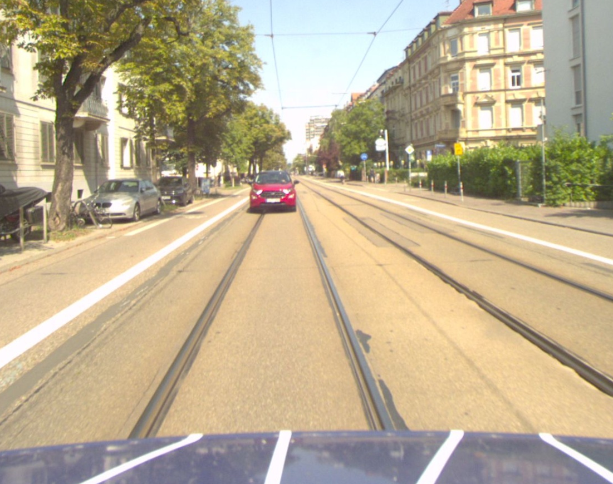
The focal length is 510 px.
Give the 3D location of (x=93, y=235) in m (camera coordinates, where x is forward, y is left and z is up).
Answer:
(13.78, 5.90, 0.22)

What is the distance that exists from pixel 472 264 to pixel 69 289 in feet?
21.7

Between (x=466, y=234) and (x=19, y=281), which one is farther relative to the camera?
(x=466, y=234)

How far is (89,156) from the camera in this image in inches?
992

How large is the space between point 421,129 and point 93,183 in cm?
4450

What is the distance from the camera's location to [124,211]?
52.2 feet

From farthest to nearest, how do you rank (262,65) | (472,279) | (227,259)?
(262,65), (227,259), (472,279)

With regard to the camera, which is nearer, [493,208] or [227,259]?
[227,259]

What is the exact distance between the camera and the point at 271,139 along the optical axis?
72451mm

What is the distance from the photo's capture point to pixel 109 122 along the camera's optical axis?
24984 millimetres

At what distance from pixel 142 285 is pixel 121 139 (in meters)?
24.3

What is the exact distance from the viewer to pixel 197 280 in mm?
7976

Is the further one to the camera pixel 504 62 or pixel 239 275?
pixel 504 62

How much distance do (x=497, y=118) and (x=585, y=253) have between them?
4109 centimetres

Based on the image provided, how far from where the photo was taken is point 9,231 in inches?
426

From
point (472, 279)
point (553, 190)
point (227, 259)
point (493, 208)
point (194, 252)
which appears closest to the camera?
point (472, 279)

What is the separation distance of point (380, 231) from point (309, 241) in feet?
8.17

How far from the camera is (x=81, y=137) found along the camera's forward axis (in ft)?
78.6

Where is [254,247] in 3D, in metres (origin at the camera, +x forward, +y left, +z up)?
(11.10, 1.18, -0.09)

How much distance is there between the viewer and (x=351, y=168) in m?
75.9

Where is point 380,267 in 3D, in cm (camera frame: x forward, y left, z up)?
(888, -123, -41)

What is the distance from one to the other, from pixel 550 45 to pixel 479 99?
61.0 ft

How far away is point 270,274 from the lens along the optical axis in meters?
8.57
